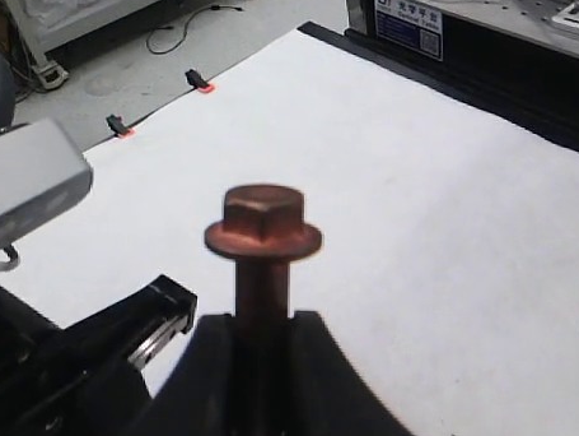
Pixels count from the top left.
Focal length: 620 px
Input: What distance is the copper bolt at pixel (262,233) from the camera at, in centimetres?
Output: 9.5 cm
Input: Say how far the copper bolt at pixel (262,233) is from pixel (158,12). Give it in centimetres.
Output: 258.2 cm
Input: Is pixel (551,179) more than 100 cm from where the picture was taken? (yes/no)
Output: no
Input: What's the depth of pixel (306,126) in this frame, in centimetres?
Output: 71.6 cm
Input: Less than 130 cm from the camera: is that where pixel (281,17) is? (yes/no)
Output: no
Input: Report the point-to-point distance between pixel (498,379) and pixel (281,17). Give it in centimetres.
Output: 196.7 cm
